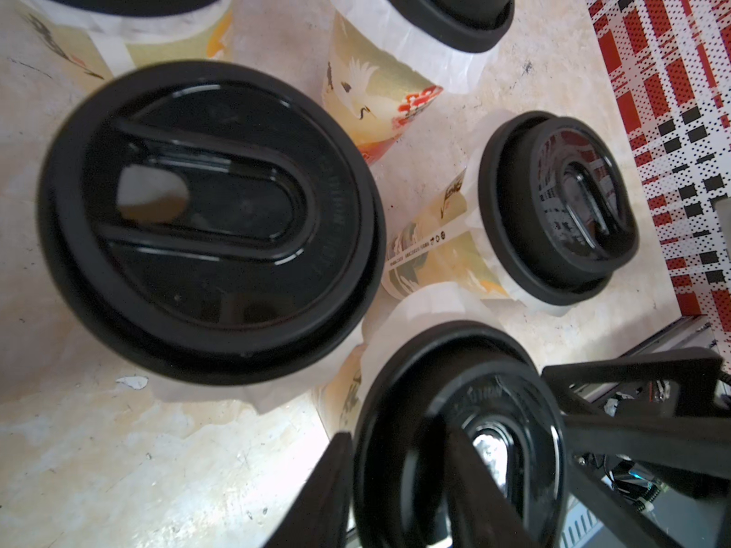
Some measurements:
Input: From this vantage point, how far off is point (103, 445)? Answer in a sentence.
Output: Point (103, 445) has a depth from the camera of 21.6cm.
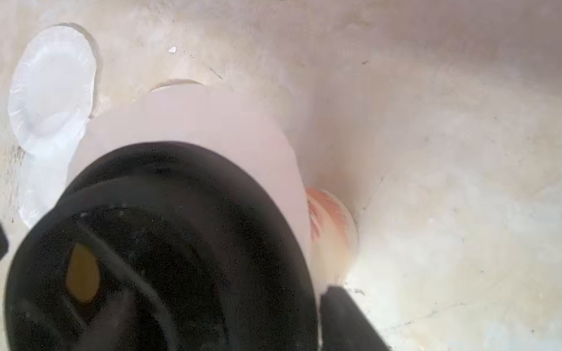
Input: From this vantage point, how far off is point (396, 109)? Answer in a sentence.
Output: Point (396, 109) has a depth from the camera of 25.9cm.
